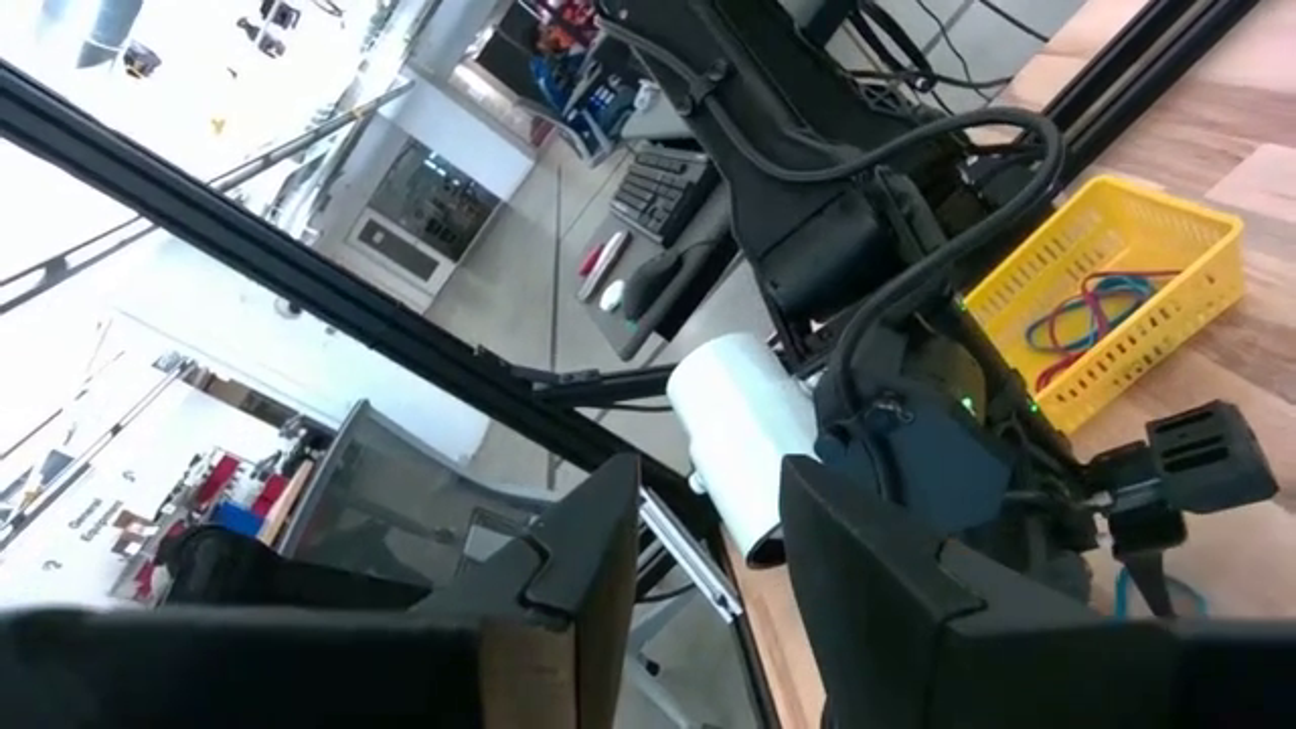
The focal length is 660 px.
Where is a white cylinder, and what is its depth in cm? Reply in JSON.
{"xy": [744, 408], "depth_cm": 46.5}
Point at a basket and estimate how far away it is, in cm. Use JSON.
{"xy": [1122, 229], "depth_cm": 44.4}
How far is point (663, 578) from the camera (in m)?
0.693
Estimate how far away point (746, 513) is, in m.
0.439
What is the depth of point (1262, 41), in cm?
46.0
